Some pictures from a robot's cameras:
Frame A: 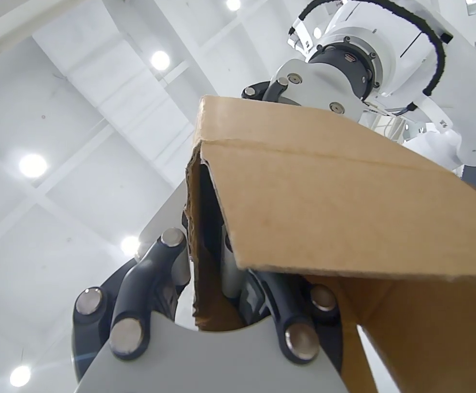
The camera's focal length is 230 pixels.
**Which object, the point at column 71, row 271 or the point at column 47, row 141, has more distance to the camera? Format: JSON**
{"answer": "point at column 71, row 271"}

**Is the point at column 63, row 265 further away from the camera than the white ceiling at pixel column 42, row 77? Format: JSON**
{"answer": true}

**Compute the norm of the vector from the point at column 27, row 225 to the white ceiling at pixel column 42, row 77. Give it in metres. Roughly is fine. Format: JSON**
{"answer_m": 3.5}

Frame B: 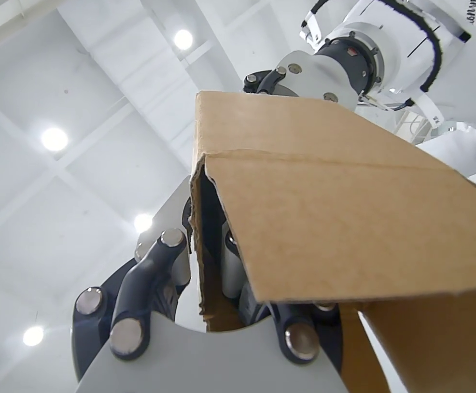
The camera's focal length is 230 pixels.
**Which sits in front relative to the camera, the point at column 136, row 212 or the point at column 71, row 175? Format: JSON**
{"answer": "point at column 71, row 175"}

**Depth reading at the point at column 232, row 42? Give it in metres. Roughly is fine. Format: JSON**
{"answer_m": 5.4}

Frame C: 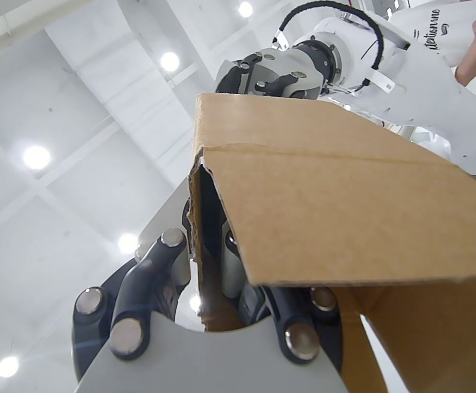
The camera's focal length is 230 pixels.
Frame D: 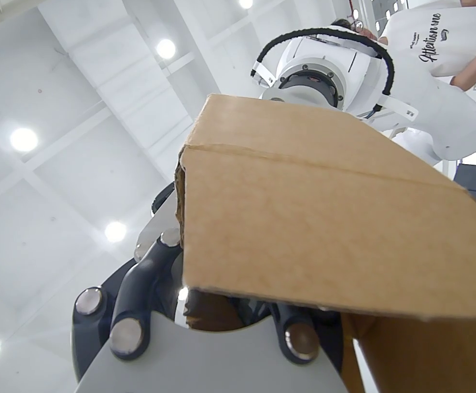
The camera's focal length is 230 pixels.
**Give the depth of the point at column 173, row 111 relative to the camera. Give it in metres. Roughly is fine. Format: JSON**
{"answer_m": 5.4}

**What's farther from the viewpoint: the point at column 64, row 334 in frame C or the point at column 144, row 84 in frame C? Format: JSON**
{"answer": "point at column 64, row 334 in frame C"}

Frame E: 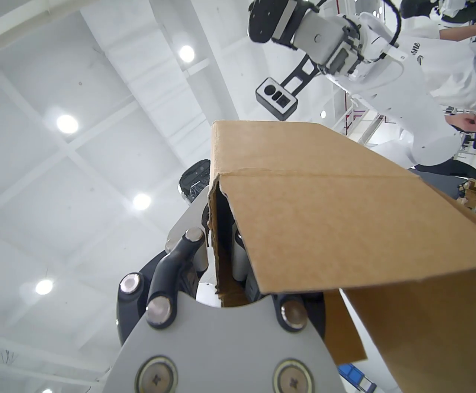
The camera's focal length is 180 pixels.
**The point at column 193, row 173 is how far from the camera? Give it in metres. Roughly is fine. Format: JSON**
{"answer_m": 0.6}

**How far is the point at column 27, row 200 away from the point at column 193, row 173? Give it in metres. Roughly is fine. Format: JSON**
{"answer_m": 3.1}

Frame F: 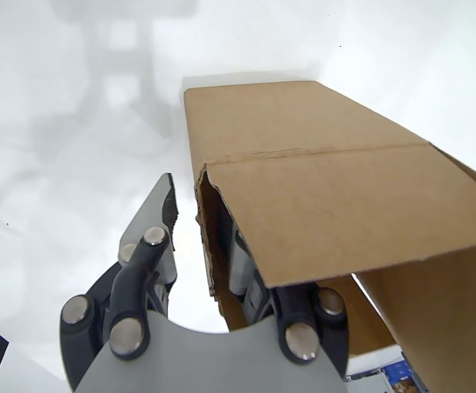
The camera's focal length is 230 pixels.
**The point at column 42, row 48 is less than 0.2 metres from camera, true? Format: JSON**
{"answer": true}

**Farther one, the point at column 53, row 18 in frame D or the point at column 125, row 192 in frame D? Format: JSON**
{"answer": "point at column 125, row 192 in frame D"}

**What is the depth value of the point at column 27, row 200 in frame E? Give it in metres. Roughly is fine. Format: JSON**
{"answer_m": 2.3}

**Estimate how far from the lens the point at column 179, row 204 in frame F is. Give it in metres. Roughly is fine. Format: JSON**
{"answer_m": 0.2}

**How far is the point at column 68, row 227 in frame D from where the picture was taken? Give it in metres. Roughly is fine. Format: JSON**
{"answer_m": 5.6}

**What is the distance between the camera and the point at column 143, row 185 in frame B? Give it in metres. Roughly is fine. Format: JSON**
{"answer_m": 6.2}

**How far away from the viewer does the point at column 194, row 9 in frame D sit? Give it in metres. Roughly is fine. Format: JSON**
{"answer_m": 5.2}

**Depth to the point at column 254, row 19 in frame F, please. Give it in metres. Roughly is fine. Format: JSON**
{"answer_m": 0.1}

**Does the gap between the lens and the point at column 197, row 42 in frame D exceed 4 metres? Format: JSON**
{"answer": true}

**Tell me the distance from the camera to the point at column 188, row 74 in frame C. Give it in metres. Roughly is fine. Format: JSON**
{"answer_m": 5.7}

